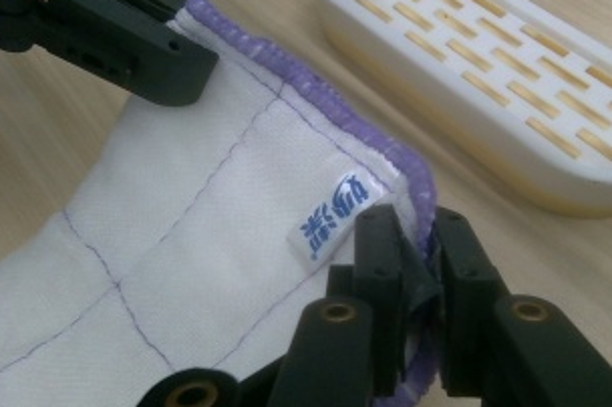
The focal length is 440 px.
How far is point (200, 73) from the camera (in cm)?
12.5
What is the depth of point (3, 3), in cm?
10.0
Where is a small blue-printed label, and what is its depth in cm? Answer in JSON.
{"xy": [317, 236], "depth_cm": 9.9}
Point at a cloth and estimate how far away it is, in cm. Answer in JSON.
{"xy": [164, 279], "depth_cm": 12.5}
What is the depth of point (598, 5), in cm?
19.7
